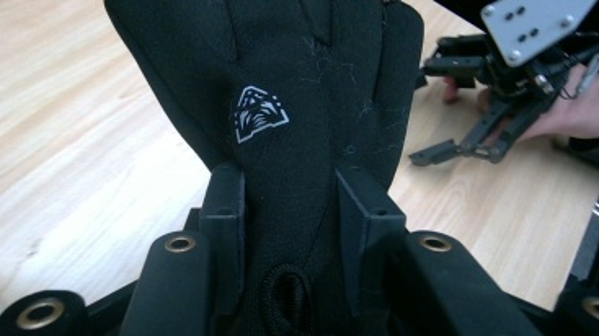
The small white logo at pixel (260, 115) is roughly 1.5 centimetres across.
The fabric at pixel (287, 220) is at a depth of 9.7 centimetres.
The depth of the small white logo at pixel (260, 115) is 10.4 centimetres.
